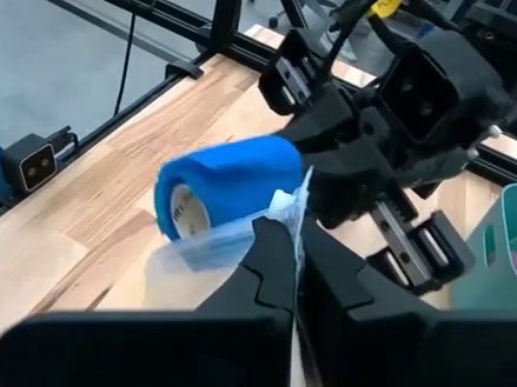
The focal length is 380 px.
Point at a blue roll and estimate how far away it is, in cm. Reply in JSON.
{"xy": [219, 182], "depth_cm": 15.0}
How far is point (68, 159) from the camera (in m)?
0.463
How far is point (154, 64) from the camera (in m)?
1.976
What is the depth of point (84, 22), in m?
2.141
